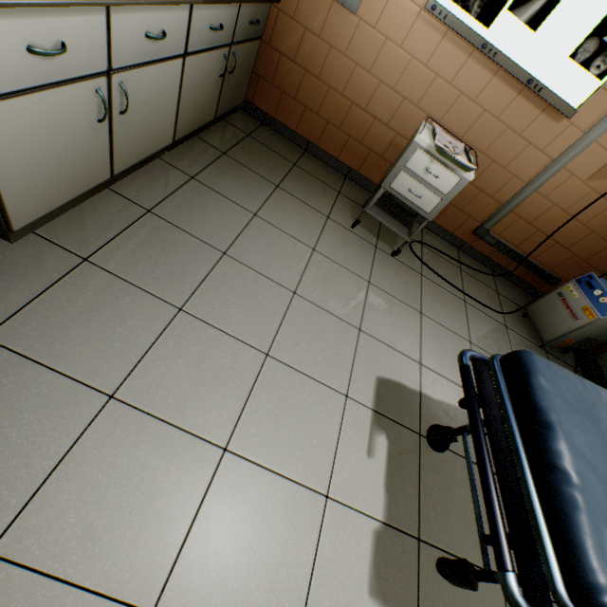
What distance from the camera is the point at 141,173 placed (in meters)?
1.97

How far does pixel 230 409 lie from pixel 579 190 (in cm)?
350

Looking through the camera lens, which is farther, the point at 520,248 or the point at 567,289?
the point at 520,248

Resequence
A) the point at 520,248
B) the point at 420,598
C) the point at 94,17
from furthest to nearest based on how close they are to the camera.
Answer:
the point at 520,248, the point at 420,598, the point at 94,17

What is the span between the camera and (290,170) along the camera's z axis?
9.23 feet

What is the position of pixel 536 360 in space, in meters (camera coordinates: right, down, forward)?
(0.87, 0.21, 1.13)

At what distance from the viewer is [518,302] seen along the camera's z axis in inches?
132

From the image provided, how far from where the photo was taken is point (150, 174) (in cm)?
200

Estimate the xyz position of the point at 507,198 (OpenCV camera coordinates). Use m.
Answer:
(2.00, -1.03, 2.97)

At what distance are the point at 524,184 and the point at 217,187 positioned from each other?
2.79 metres

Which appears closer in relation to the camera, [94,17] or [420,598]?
[94,17]

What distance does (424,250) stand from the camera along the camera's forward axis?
10.1 ft

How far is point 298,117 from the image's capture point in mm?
2984

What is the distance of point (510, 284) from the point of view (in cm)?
354

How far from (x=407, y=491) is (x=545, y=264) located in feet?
10.2

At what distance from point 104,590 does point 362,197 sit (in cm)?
320

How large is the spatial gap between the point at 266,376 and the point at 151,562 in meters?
0.79

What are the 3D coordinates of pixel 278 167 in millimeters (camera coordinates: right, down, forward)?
(-228, -1232, 2748)

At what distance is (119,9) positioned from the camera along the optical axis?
1.20 metres

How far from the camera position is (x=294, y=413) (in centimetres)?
149

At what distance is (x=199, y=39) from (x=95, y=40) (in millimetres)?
823

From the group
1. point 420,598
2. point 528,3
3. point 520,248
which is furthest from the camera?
point 520,248

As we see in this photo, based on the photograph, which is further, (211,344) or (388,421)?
(388,421)
